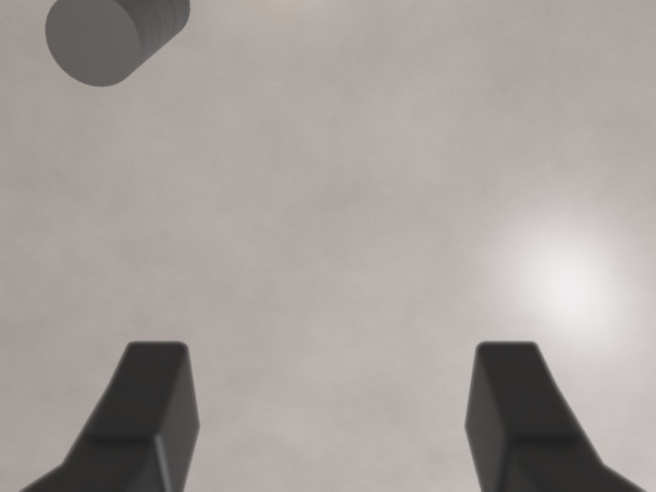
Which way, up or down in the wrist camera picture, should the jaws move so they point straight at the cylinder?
up
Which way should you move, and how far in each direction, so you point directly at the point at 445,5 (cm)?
right 4.5, up 3.6
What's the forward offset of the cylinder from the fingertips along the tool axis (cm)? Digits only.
10.6
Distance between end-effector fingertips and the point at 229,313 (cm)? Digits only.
22.1
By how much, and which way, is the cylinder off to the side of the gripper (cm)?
left 6.4
